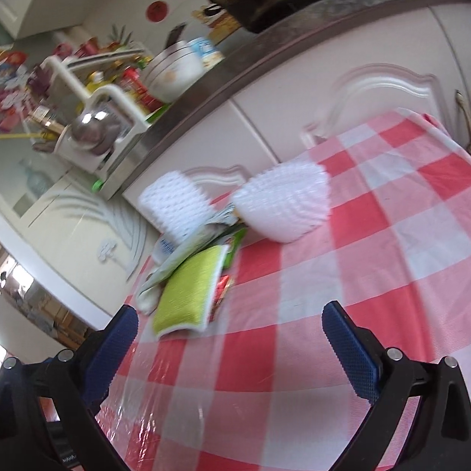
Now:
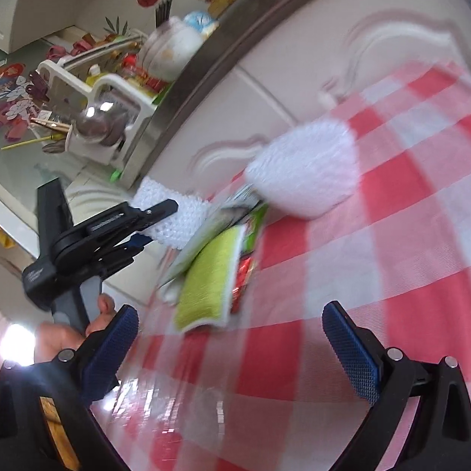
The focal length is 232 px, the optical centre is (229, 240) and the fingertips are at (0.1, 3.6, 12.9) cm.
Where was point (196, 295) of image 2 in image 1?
[179, 302]
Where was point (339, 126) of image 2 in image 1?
[317, 167]
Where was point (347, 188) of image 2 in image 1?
[318, 219]
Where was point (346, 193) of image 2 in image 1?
[317, 223]
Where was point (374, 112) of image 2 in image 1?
[349, 155]
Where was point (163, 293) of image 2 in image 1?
[142, 299]
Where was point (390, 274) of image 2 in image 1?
[351, 287]
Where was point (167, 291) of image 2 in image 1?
[145, 298]
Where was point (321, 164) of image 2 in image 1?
[299, 198]
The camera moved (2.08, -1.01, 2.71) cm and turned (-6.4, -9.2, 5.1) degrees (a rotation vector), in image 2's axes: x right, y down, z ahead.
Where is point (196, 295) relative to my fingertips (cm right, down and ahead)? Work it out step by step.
Match in image 1: (179, 302)
Lens distortion: small
Without the rotation = (179, 302) rotated by (6.4, 9.2, -5.1) degrees = (222, 276)
Disparity in x = 222 - 196 = 26 px
Pixels from centre = 222 - 229 = -7 px
Depth = (focal length · move right - pixels from centre · move ahead) / disparity = (232 · 2.08 - (-7) · 2.71) / 26 = (482.56 - (-18.97)) / 26 = 501.53 / 26 = 19.3 cm
Right of the camera ≈ -2.9 cm
Down from the camera ≈ 4.7 cm
From the fingertips = (right, down, depth) - fingertips = (-2.9, 4.7, 19.3) - (0.1, 3.6, 12.9) = (-3.0, 1.1, 6.4) cm
Between the fingers? no
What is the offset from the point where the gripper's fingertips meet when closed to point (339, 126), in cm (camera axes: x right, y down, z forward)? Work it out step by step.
Match in image 1: (317, 167)
Lens distortion: too large to triangulate
Estimated depth ≈ 13.5 cm
Right of the camera ≈ 7.7 cm
Down from the camera ≈ -8.0 cm
From the fingertips = (right, down, depth) - fingertips = (7.7, -8.0, 13.5) - (0.1, 3.6, 12.9) = (7.6, -11.6, 0.6) cm
Between the fingers? no
